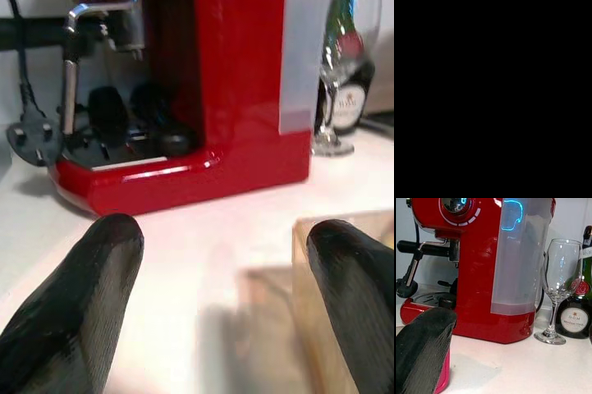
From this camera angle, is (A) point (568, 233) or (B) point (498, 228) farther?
(A) point (568, 233)

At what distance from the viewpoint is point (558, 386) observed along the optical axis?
26.2cm

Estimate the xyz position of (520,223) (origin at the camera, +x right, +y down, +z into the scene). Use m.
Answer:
(0.044, -0.120, 0.355)

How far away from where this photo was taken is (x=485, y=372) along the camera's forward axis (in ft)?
0.926

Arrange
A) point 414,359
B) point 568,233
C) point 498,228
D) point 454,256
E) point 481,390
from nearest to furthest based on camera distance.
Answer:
point 414,359
point 481,390
point 498,228
point 454,256
point 568,233

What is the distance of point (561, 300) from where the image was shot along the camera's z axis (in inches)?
16.59

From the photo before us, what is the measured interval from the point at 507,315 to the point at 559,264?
13.8 cm

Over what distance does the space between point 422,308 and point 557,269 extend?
26.5 centimetres

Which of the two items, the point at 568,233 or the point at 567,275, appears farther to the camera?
the point at 568,233

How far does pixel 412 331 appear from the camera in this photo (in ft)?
0.232

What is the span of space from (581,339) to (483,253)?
0.281 meters

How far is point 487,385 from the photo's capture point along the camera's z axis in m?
0.253

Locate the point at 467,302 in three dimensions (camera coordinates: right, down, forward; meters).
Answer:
(-0.046, 0.012, 0.388)

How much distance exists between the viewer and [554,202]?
15.61 inches

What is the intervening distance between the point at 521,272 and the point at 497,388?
0.200m

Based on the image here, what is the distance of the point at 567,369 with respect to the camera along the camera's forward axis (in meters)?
0.313

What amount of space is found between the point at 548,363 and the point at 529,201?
0.858 feet

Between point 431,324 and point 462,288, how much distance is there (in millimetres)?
313

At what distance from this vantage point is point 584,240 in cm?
45.2

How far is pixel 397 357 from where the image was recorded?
6.1 cm

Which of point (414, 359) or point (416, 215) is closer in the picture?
point (414, 359)

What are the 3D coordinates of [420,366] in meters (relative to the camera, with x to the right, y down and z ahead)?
(-0.022, 0.021, 0.066)

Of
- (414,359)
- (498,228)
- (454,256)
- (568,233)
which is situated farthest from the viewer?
(568,233)
